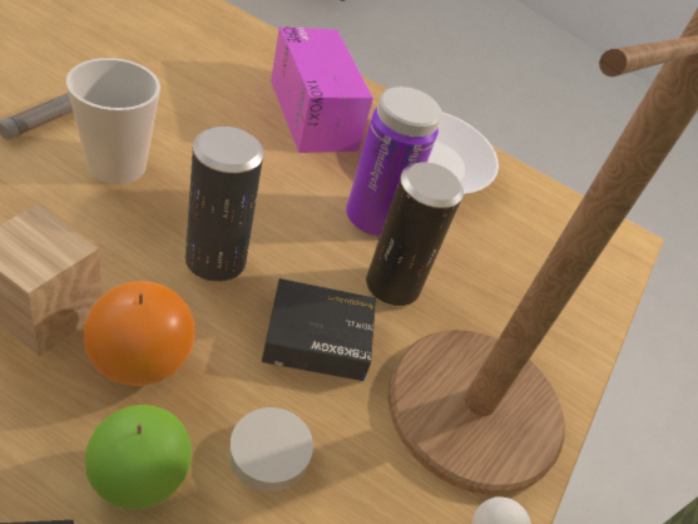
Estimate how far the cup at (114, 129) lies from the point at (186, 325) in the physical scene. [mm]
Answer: 209mm
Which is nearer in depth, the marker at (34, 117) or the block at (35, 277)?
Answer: the block
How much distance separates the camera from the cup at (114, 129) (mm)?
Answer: 628mm
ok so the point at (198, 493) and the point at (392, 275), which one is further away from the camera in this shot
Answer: the point at (392, 275)
